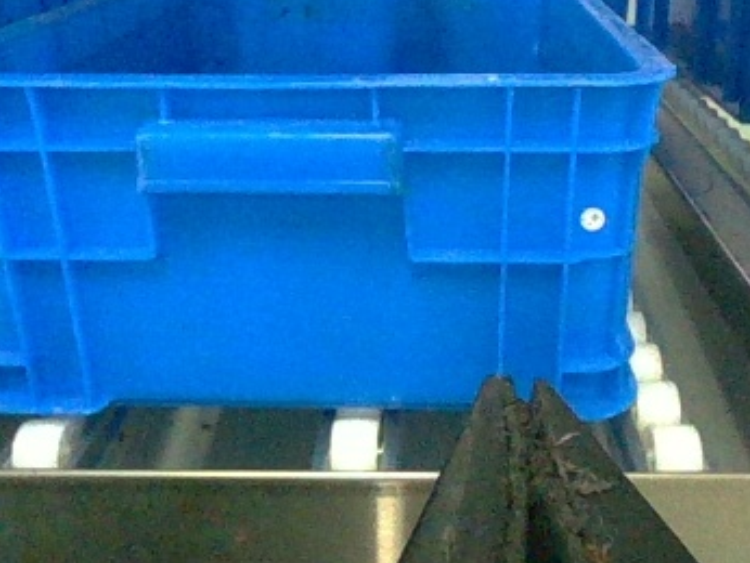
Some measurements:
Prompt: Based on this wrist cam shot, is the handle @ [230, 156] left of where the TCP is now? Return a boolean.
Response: true

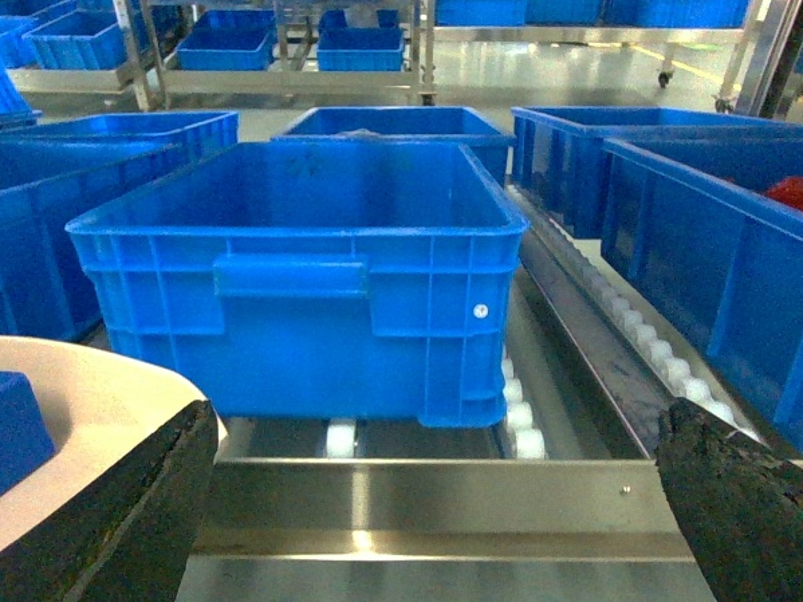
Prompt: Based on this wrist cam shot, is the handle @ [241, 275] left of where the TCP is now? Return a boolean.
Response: true

